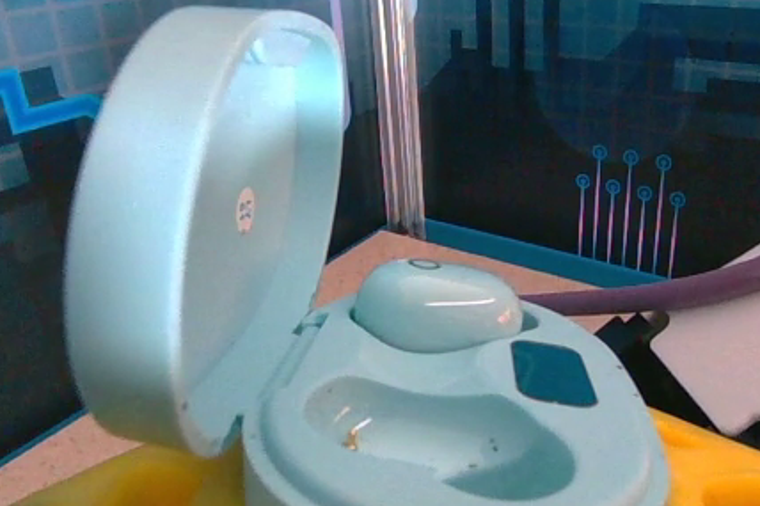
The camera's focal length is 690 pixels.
If the earbud at (427, 308) had to go to where the charging case at (485, 478) is, what would the move be in the camera's left/right, up/down and forward/back directions?
Answer: 0.2 inches right, 0.5 inches down, 0.7 inches back
Is the width of the earbud greater than 0.9 inches?
A) No
B) Yes
Answer: A) No
